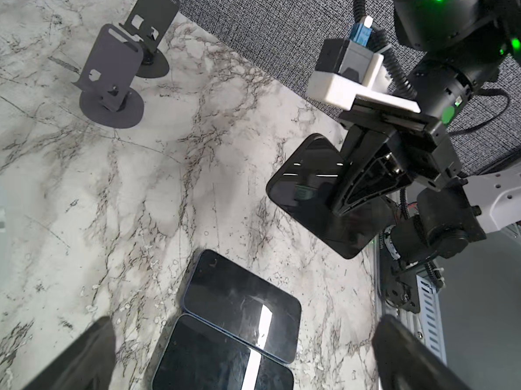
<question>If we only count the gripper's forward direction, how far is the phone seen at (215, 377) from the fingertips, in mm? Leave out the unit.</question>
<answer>109</answer>
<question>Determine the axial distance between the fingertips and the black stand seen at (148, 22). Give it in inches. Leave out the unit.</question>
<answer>16.5</answer>
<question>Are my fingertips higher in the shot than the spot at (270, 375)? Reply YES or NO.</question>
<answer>YES</answer>
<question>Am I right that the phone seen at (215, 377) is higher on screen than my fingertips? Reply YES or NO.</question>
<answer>NO</answer>
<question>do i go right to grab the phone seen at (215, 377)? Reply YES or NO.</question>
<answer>NO</answer>
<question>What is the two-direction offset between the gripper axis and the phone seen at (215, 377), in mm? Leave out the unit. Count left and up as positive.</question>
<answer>26, -216</answer>
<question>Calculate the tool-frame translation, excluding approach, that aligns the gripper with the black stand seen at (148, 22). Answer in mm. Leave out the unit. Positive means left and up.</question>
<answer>135, 70</answer>
